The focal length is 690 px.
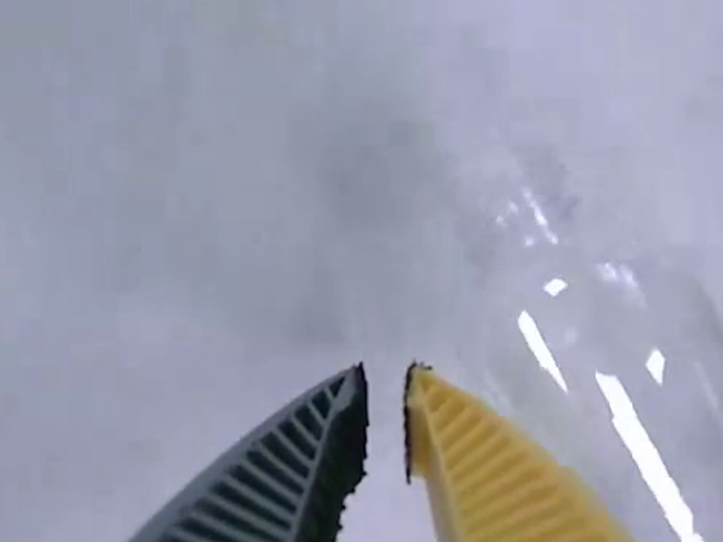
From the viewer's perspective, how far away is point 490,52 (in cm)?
13.5

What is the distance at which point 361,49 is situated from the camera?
135mm

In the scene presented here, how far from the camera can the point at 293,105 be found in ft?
0.449

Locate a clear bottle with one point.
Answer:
(610, 376)

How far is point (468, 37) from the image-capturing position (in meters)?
0.134

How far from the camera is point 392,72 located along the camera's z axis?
136mm

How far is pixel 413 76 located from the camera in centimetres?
13.6

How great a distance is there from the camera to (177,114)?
136 millimetres

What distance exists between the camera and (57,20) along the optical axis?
132 mm
